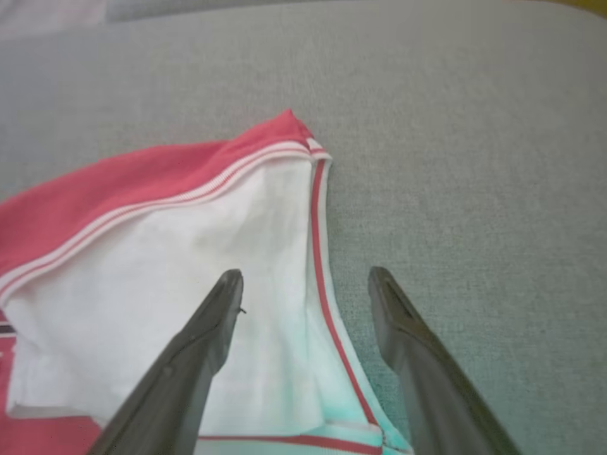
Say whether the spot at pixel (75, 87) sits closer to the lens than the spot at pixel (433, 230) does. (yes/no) No.
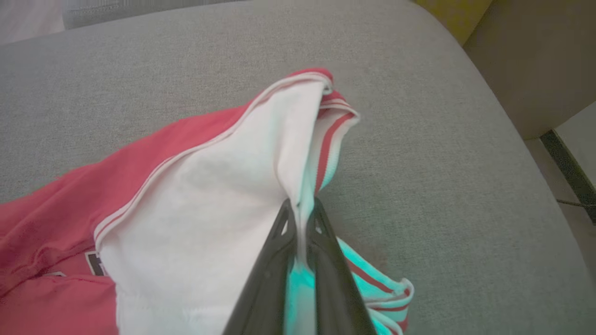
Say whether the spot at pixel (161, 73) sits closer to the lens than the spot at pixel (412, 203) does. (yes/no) No.
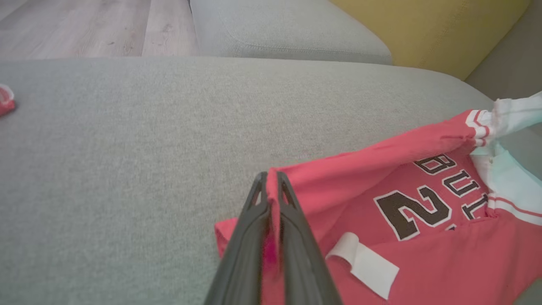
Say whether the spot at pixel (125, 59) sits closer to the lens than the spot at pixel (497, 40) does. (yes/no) Yes.
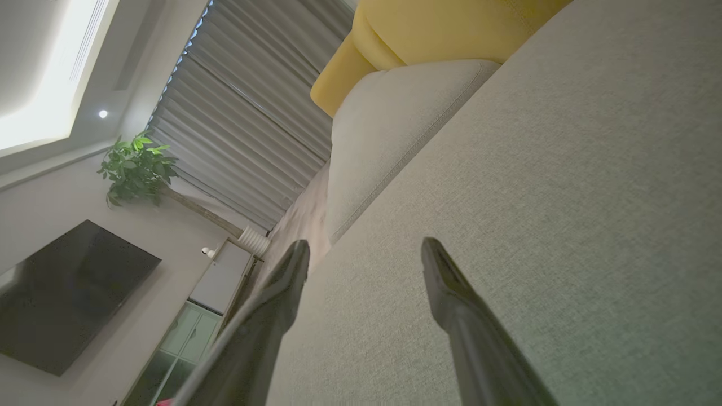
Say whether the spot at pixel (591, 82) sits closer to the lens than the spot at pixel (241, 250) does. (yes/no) Yes.
